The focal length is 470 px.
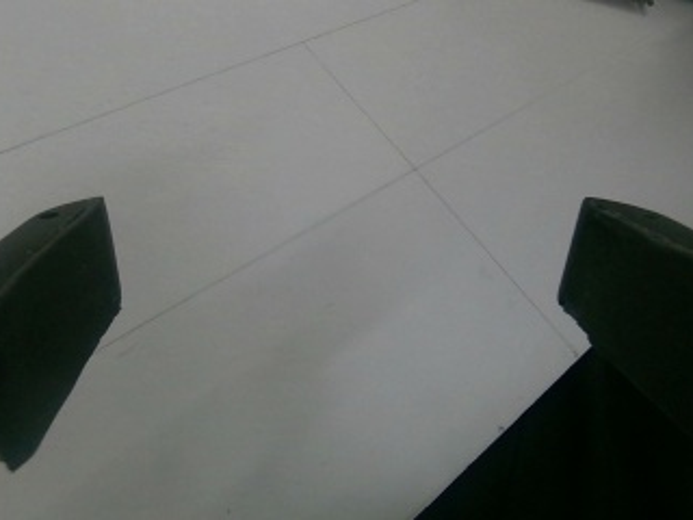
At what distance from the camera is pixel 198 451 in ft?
0.489

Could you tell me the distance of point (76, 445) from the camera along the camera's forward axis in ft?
0.461

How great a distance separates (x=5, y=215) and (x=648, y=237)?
0.196 metres

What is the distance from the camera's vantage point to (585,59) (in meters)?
0.295

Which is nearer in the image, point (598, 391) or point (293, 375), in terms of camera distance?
point (293, 375)

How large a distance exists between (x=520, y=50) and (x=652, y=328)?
0.836 feet

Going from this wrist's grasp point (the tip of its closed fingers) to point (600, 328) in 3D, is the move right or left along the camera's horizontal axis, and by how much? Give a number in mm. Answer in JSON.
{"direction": "right", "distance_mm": 48}

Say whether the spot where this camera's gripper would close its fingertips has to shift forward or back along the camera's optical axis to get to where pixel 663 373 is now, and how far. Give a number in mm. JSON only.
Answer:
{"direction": "back", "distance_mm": 34}

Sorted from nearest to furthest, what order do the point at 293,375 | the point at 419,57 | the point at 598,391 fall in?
1. the point at 293,375
2. the point at 598,391
3. the point at 419,57

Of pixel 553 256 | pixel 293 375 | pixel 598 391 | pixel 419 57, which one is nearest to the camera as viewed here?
pixel 293 375

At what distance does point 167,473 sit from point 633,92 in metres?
0.319

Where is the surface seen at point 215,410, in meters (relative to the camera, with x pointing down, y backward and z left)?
(0.051, -0.156, 0.045)

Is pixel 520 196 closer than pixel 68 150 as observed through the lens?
No

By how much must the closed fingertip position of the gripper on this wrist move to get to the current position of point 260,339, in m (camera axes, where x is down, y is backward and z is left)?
(0.034, -0.063, 0.028)

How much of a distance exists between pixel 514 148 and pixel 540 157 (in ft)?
0.047

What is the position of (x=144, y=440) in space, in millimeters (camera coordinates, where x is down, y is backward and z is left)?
(58, -146, 65)

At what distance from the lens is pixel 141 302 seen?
16.5 cm

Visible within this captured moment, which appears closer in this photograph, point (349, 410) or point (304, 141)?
point (349, 410)

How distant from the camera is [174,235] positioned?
0.180 meters

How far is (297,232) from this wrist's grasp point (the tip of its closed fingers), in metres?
0.089

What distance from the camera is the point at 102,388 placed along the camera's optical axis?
0.149m

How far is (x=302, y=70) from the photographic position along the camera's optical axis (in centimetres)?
23.6

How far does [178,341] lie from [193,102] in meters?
0.112

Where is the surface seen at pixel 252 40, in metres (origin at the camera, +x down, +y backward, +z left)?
(-0.113, -0.237, 0.049)

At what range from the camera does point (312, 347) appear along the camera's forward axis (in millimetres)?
175

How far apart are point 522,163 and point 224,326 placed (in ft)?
0.557

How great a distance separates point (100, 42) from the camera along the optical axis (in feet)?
0.697
